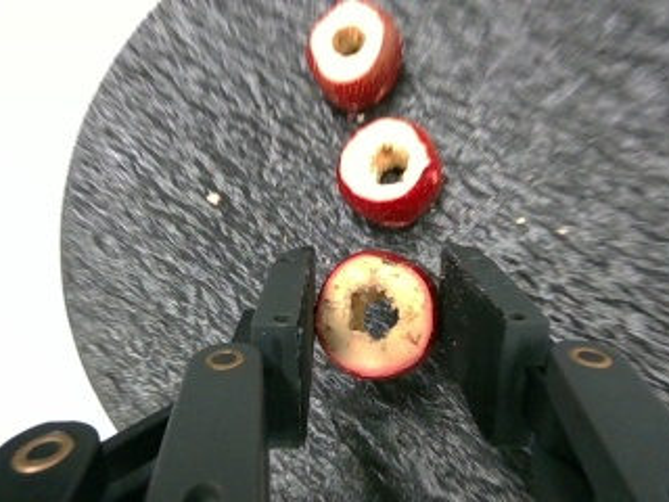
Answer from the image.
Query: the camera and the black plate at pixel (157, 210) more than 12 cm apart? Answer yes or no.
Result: yes
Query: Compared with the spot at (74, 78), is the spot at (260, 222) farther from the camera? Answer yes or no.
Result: no
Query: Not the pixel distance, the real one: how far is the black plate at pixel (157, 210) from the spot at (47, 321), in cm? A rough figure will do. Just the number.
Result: 7
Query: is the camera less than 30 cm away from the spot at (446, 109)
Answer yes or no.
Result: yes
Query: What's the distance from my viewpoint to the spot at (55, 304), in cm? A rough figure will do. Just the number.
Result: 18
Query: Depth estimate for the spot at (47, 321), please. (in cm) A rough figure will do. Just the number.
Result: 18
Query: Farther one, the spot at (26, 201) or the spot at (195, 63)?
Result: spot at (26, 201)
